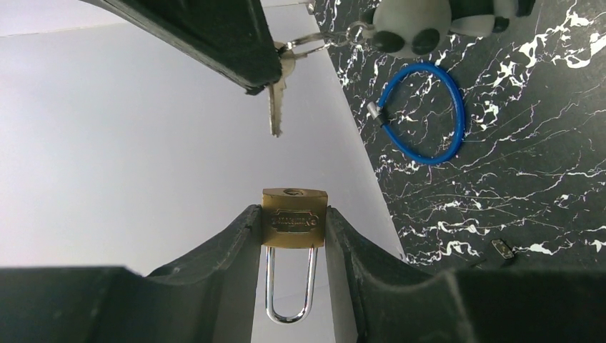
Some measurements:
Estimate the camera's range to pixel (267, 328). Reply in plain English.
It's 66.6 cm away.
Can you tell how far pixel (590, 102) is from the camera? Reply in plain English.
That's 30.6 cm.
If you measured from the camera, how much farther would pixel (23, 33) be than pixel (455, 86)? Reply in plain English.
About 28.7 cm further away.
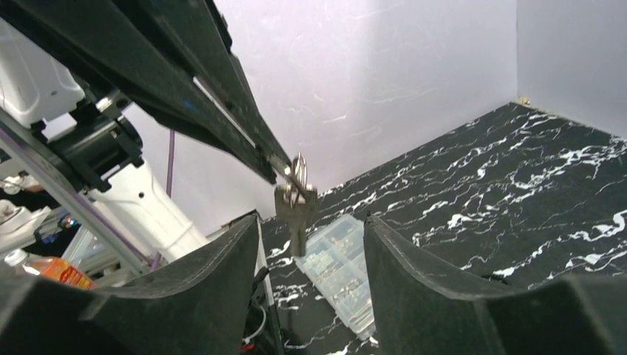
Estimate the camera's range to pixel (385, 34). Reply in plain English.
It's 67.6 cm away.
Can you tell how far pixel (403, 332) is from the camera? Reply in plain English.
That's 7.6 cm.
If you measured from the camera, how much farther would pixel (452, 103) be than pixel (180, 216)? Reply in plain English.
About 37.8 cm further away.
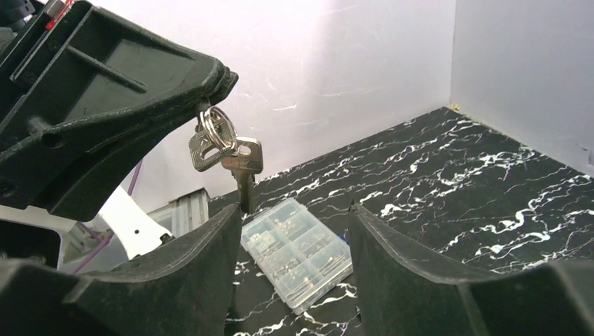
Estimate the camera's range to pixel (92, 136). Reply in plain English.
It's 13.1 cm away.
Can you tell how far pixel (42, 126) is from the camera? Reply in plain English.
That's 13.4 cm.
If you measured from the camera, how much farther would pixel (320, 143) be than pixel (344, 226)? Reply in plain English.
About 21.9 cm further away.
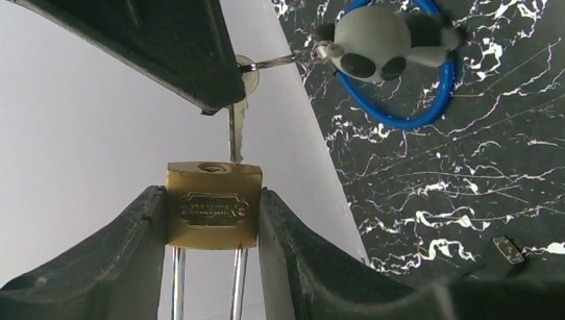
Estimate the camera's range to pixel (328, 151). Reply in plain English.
It's 83.1 cm away.
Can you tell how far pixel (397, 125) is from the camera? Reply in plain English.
That's 59.9 cm.
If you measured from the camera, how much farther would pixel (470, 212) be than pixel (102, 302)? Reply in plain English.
About 47.2 cm further away.
